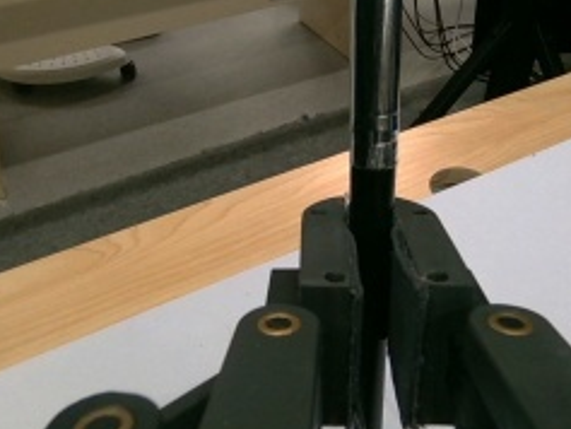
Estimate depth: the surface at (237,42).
approximately 1958 millimeters
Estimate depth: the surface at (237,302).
approximately 308 millimeters
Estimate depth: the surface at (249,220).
approximately 387 millimeters
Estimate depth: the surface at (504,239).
approximately 331 millimeters
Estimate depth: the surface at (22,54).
approximately 1191 millimeters
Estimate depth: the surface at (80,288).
approximately 350 millimeters
